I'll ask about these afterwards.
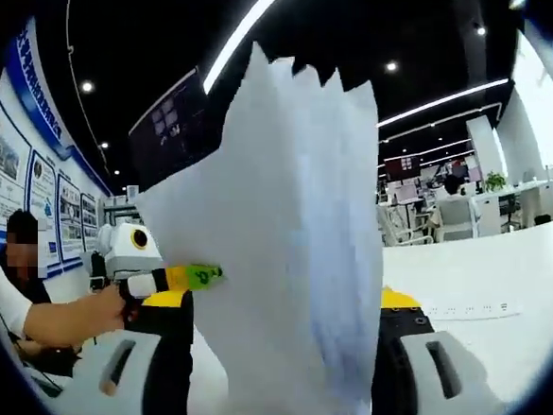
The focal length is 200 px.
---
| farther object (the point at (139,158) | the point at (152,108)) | The point at (139,158). |
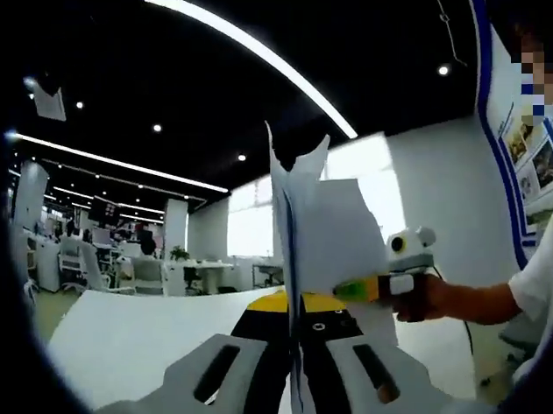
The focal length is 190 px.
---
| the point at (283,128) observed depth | 286 centimeters. |
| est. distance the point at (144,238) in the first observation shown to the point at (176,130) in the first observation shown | 64 centimeters. |
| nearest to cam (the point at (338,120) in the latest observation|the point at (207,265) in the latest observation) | The point at (338,120) in the latest observation. |
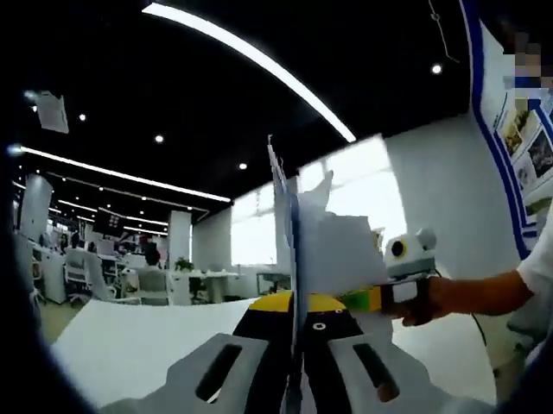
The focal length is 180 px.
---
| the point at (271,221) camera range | 376 centimeters. |
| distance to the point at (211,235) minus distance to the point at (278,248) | 222 centimeters. |
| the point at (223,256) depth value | 486 centimeters. |
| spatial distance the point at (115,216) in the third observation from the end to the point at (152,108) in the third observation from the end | 509 centimeters. |
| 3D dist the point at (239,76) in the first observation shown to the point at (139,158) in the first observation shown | 213 centimeters. |
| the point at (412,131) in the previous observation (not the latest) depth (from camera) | 195 centimeters. |
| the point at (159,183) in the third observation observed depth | 309 centimeters. |
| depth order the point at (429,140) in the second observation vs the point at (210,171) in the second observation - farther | The point at (210,171) in the second observation. |
